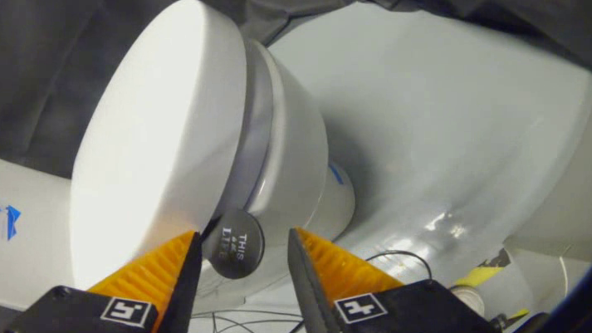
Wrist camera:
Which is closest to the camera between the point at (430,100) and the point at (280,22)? The point at (430,100).
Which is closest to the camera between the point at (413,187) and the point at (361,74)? The point at (413,187).
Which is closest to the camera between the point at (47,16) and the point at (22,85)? The point at (47,16).
